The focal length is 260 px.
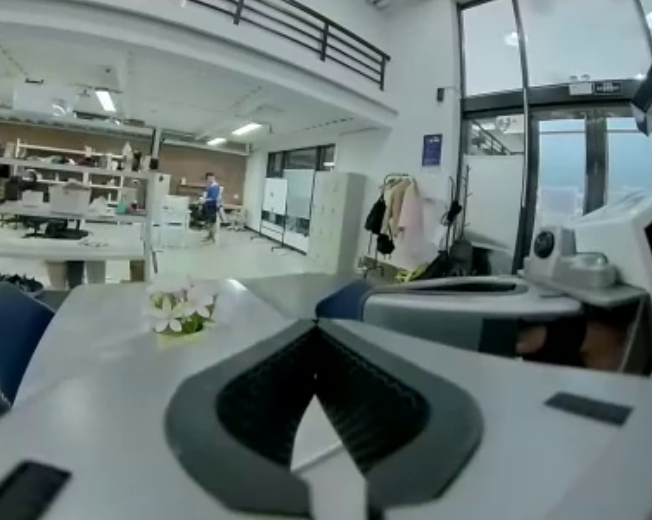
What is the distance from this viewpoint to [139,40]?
1430 mm

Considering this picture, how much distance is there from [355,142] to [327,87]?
164.4cm

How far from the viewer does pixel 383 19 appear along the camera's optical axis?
3.370m

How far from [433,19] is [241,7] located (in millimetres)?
3013

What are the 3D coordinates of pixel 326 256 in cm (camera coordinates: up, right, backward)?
(5.4, 0.0, -445.4)

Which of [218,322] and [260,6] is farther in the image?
[260,6]

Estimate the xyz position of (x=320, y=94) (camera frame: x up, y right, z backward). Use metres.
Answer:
(2.060, -0.050, -2.825)

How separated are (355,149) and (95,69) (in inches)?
171.18

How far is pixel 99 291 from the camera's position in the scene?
0.744 m

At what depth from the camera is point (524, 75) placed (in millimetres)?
2365

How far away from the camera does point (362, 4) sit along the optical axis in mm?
3017

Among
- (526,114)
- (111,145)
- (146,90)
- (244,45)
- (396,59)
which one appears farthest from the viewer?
(111,145)

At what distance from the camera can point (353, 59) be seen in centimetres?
310.4

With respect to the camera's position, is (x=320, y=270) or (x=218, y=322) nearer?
(x=218, y=322)

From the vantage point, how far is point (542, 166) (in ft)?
8.235

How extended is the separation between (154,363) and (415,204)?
3.346 m

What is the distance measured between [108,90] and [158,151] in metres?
1.973

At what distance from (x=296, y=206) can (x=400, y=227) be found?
9.498ft

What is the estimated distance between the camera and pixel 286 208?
558.8 centimetres

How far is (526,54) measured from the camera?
7.418 ft

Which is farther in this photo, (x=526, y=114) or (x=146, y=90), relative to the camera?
(x=146, y=90)

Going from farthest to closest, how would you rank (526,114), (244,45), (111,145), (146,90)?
1. (111,145)
2. (146,90)
3. (526,114)
4. (244,45)

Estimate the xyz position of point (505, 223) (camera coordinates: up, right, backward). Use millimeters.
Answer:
(365, 2271, -2953)
